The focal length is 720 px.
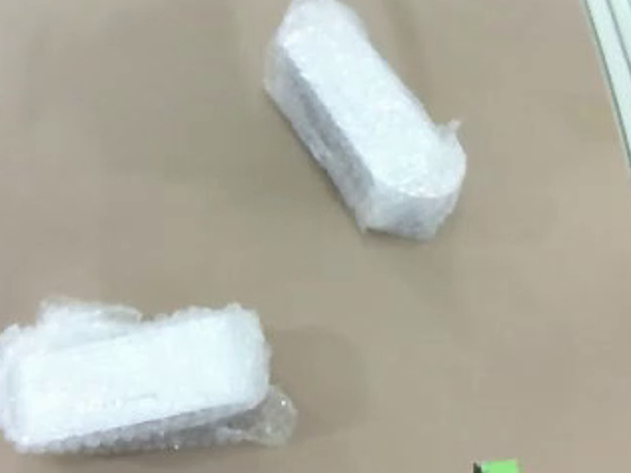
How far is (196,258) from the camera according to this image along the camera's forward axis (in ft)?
1.58

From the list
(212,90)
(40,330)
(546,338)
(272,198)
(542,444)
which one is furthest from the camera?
(212,90)

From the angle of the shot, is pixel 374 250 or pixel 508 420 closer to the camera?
pixel 508 420

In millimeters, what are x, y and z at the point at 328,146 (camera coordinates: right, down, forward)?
(9, -59, 473)

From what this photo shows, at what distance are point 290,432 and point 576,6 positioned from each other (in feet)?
1.40

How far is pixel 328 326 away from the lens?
46.6 centimetres

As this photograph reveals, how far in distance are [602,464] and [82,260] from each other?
0.37 m

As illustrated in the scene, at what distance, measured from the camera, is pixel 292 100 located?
49.6cm

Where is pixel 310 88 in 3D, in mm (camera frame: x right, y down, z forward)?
(-2, -94, 457)

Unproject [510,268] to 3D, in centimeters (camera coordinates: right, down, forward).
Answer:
(13.3, 2.1, 48.4)

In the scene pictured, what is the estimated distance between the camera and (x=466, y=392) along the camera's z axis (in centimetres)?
44.9

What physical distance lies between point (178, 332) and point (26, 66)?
301 mm

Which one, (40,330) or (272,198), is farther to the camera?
(272,198)

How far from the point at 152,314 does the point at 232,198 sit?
0.10 m

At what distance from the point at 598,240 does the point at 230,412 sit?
0.949ft

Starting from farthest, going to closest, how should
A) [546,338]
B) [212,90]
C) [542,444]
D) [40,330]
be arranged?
[212,90], [546,338], [542,444], [40,330]

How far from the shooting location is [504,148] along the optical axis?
20.55 inches

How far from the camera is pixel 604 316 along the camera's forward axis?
18.56 inches

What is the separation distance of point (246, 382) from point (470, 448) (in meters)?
0.16

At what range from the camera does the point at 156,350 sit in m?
0.37

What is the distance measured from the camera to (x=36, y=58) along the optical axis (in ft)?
1.80

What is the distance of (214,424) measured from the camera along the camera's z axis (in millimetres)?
402

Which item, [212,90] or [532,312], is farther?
[212,90]
